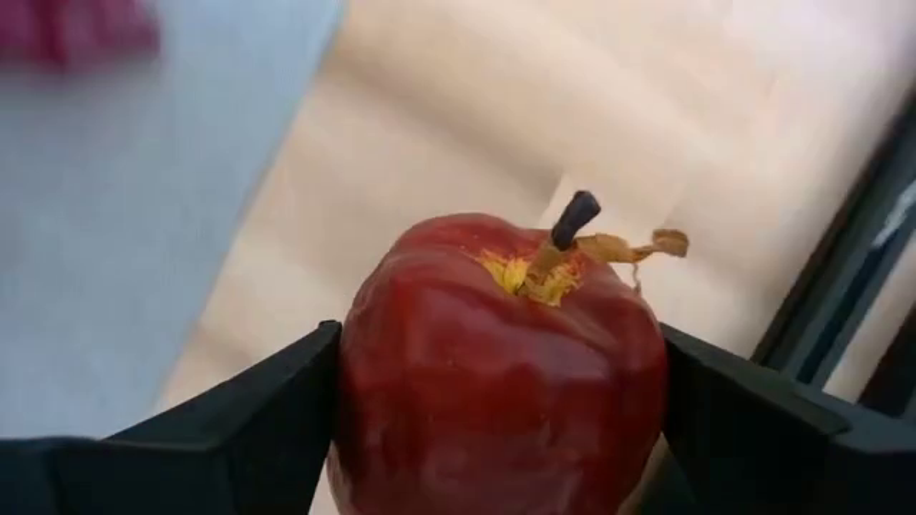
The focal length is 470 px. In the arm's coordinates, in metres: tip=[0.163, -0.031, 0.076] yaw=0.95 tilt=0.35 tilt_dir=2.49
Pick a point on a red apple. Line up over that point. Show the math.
Red apple: at (500, 374)
Where the gripper would land: (501, 338)
Offset right in the image ≈ -0.004 m
Offset up in the image ≈ 0.001 m
Image right, in the arm's axes = (cos(yaw), sin(yaw)) = (cos(0.95), sin(0.95)) = (0.582, 0.813)
Image up, in the arm's axes = (-sin(yaw), cos(yaw)) = (-0.813, 0.582)
Move = offset right · image right + offset up · image up = -0.004 · (0.582, 0.813) + 0.001 · (-0.813, 0.582) = (-0.003, -0.003) m
Target = tip + move = (0.163, -0.031) + (-0.003, -0.003) = (0.160, -0.034) m
Distance to move = √((-0.003)² + (-0.003)²) = 0.004 m
Lined up before moving (within 0.02 m)? 0.004 < 0.02, so yes
